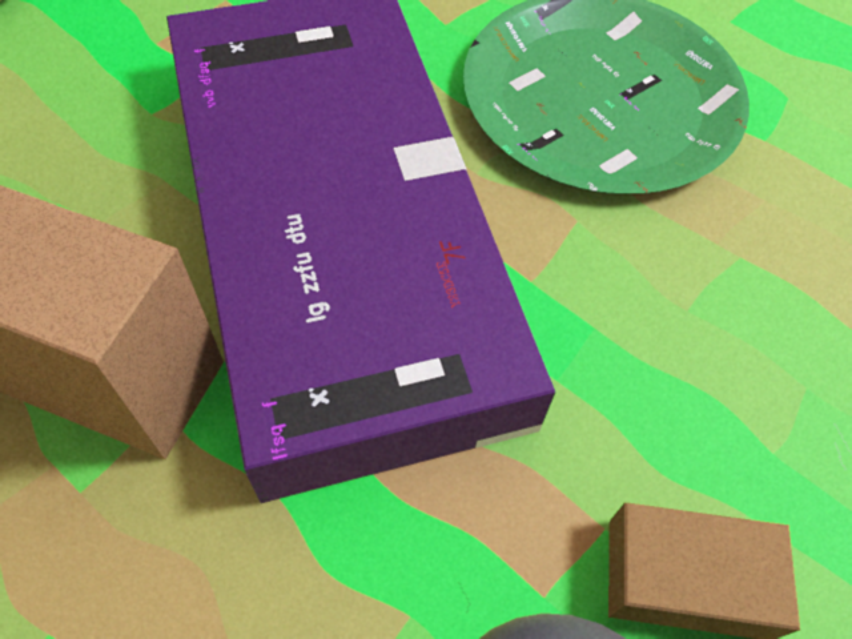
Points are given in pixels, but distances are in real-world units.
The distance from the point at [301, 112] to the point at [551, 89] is 4.9 inches.
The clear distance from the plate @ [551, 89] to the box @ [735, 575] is 5.4 inches.
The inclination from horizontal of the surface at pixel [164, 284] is 90 deg.
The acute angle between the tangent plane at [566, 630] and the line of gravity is 37 deg.
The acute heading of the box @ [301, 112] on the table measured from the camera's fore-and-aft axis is 19 deg.
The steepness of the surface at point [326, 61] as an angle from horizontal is 0 deg.
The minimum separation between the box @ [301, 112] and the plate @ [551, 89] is 0.8 inches.
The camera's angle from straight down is 31 deg.
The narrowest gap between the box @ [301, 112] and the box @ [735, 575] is 1.5 inches.
